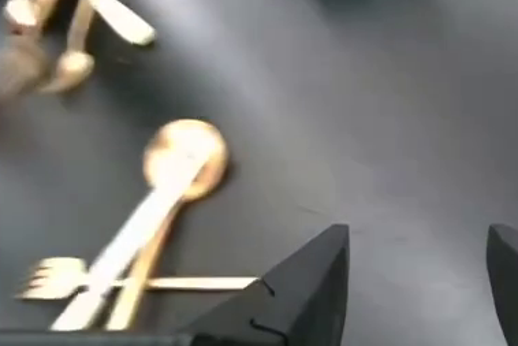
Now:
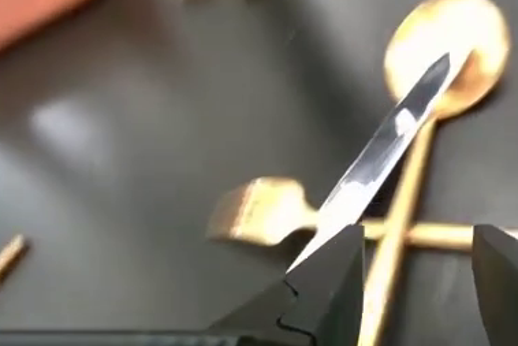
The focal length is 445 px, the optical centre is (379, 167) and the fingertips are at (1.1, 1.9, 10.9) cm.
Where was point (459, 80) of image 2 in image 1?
[199, 175]
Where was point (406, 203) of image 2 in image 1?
[150, 263]
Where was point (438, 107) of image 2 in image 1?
[184, 193]
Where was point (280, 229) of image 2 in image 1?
[63, 287]
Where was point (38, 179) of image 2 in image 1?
out of view
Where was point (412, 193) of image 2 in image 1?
[155, 256]
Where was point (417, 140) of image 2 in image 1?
[168, 217]
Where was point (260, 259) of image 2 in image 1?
[50, 309]
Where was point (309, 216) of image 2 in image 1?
[84, 277]
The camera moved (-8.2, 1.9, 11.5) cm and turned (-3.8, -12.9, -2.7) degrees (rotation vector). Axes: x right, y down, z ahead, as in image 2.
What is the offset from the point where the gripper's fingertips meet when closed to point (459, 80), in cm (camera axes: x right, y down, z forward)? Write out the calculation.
In image 1: (199, 175)
Lens distortion: small
Corrected for the turn = (199, 175) rotated by (3.8, 12.9, 2.7) degrees = (308, 140)
Disparity in x = 308 - 459 = -151 px
Pixels from centre = 308 - 379 = -71 px
Depth = (focal length * move right - pixels from centre * move ahead) / disparity = (445 * (-8.2) - (-71) * 11.5) / (-151) = (-3649 - (-816.5)) / (-151) = -2832.5 / (-151) = 18.8 cm
Right of the camera = (x - centre x) * depth / focal length = (459 - 379) * 18.8 / 445 = 3.4 cm
Down from the camera = (y - centre y) * depth / focal length = (80 - 167) * 18.8 / 445 = -3.7 cm
From the fingertips = (right, down, depth) - fingertips = (3.4, -3.7, 18.8) - (1.1, 1.9, 10.9) = (2.3, -5.6, 7.9) cm
Between the fingers? no
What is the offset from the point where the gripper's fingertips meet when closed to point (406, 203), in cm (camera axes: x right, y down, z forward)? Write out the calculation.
In image 1: (150, 263)
Lens distortion: small
Corrected for the turn = (150, 263) rotated by (3.8, 12.9, 2.7) degrees = (264, 218)
Disparity in x = 264 - 406 = -142 px
Pixels from centre = 264 - 379 = -115 px
Depth = (focal length * move right - pixels from centre * move ahead) / disparity = (445 * (-8.2) - (-115) * 11.5) / (-142) = (-3649 - (-1322.5)) / (-142) = -2326.5 / (-142) = 16.4 cm
Right of the camera = (x - centre x) * depth / focal length = (406 - 379) * 16.4 / 445 = 1.0 cm
Down from the camera = (y - centre y) * depth / focal length = (203 - 167) * 16.4 / 445 = 1.3 cm
From the fingertips = (right, down, depth) - fingertips = (1.0, 1.3, 16.4) - (1.1, 1.9, 10.9) = (-0.1, -0.6, 5.5) cm
Between the fingers? no
